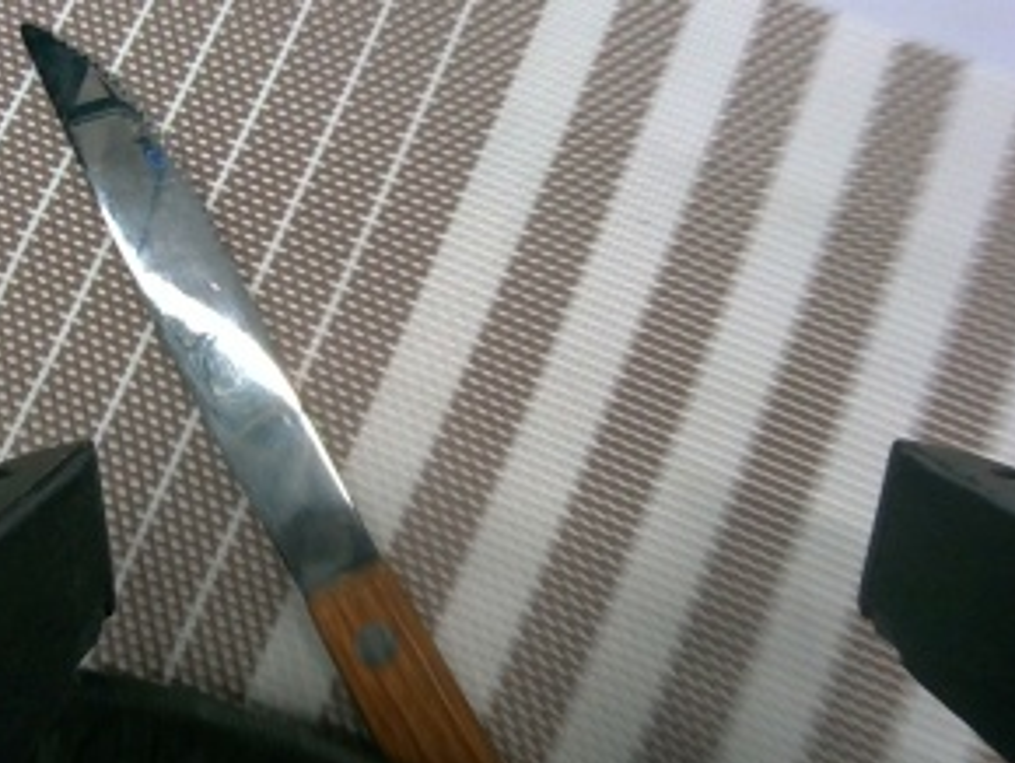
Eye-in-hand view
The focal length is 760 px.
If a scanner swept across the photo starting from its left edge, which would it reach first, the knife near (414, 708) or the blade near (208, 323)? the blade
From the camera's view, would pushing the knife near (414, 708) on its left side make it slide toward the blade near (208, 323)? no
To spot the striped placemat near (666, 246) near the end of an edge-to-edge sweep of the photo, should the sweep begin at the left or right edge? left
